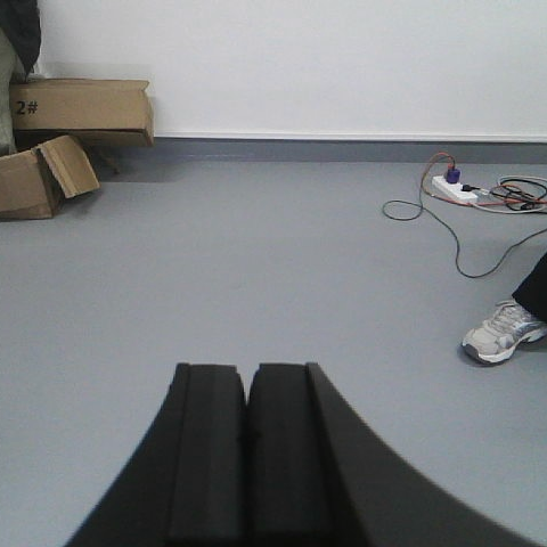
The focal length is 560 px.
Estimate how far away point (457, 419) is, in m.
1.31
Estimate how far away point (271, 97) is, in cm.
239.7
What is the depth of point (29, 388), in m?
1.36
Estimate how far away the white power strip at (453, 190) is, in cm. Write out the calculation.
Real size ≈ 19.3 cm
Edge pixels: (432, 182), (477, 200)
Size in pixels = √((477 − 432)² + (200 − 182)²) = 48 px
Depth = focal length × real size ÷ size in pixels = 560 × 19.3 ÷ 48 = 225.2 cm
